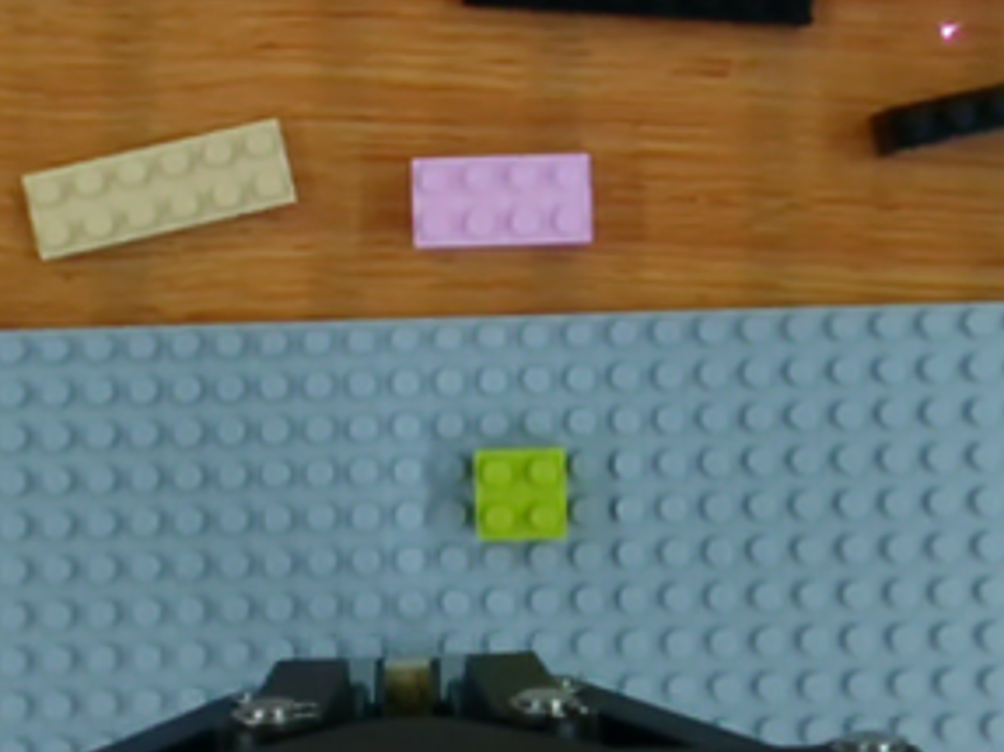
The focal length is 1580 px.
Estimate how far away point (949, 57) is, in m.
0.292
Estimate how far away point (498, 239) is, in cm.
28.1
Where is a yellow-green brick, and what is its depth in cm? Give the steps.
Position in the image: (519, 494)
Edge pixels: (521, 449), (521, 540)
Size in pixels = 540 − 449 = 91 px
Real size ≈ 1.6 cm
Depth = focal length × real size / size in pixels = 1580 × 1.6 / 91 = 27.8 cm
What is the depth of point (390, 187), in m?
0.292
